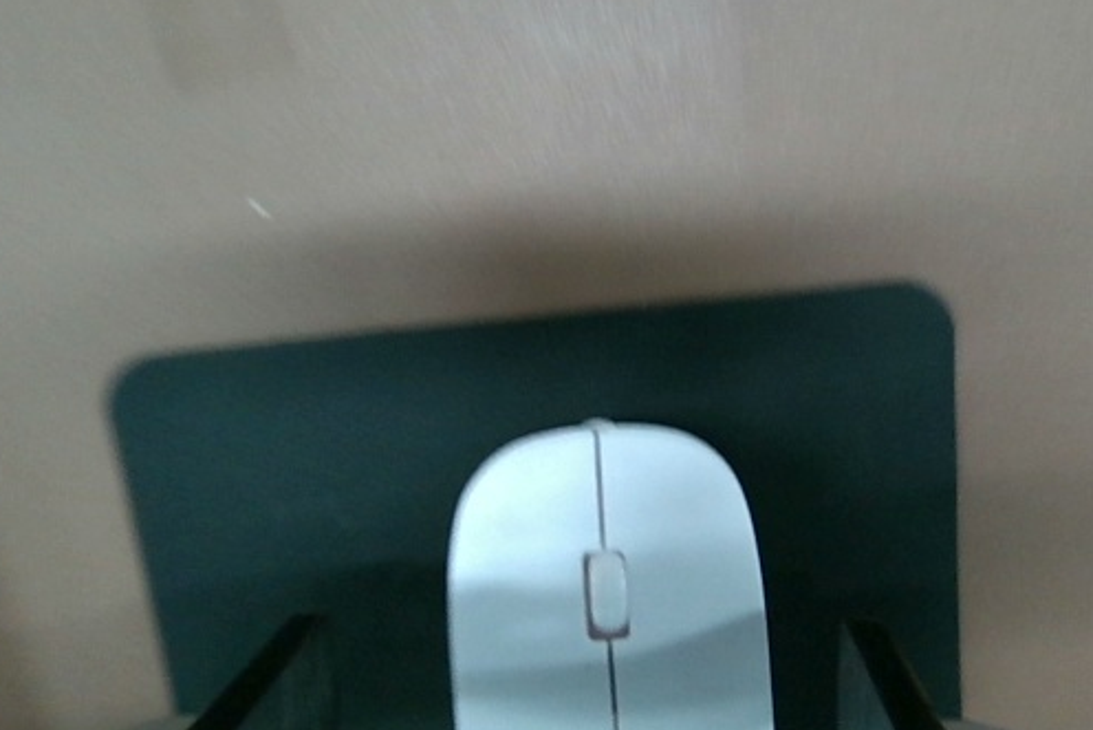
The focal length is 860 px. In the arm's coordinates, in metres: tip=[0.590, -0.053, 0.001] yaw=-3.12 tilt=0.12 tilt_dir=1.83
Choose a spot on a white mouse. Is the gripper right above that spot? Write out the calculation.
White mouse: at (604, 587)
Going straight down, the gripper lands at: (590, 639)
Gap right in the image ≈ 0.003 m
Gap up in the image ≈ 0.013 m
Image right, in the arm's axes = (cos(yaw), sin(yaw)) = (cos(-3.12), sin(-3.12)) = (-1.000, -0.022)
Image up, in the arm's axes = (-sin(yaw), cos(yaw)) = (0.022, -1.000)
Move = gap right · image right + gap up · image up = 0.003 · (-1.000, -0.022) + 0.013 · (0.022, -1.000) = (-0.003, -0.013) m
Goal = tip + move = (0.590, -0.053) + (-0.003, -0.013) = (0.587, -0.066) m
Length of the move = √((-0.003)² + (-0.013)²) = 0.013 m
Lined up (within 0.02 m)? 0.013 < 0.02, so yes
